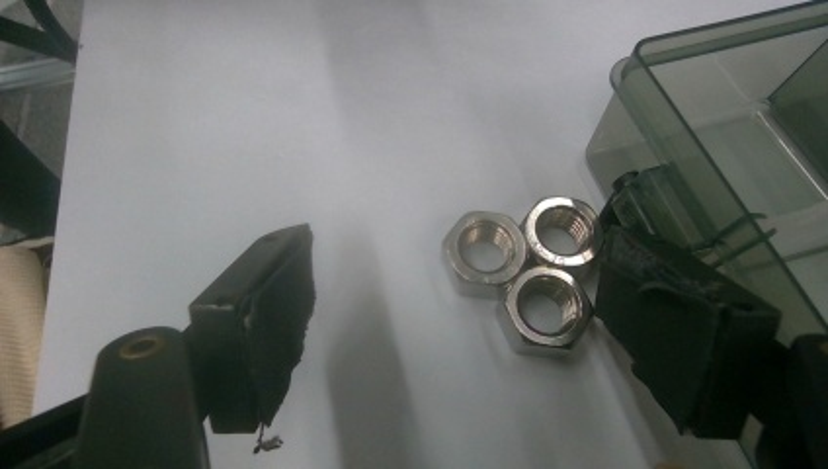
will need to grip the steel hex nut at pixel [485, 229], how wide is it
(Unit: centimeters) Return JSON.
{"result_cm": 2.1}
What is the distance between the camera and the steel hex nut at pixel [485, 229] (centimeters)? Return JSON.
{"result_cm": 11.9}
